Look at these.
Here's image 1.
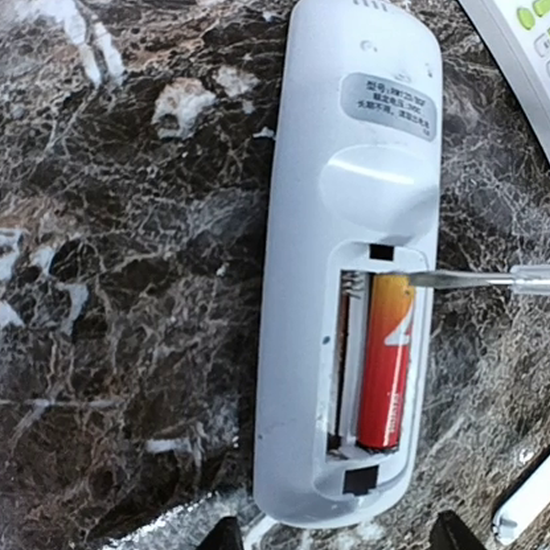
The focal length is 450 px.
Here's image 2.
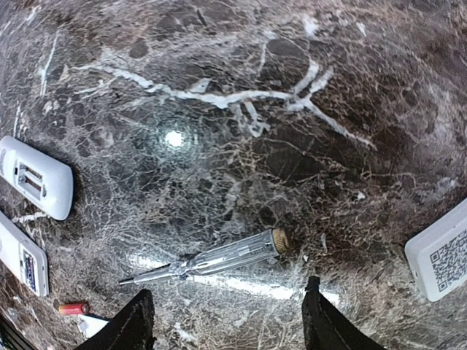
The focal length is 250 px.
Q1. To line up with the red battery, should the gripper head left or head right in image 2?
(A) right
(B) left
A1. (B)

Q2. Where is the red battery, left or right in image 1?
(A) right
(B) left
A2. (A)

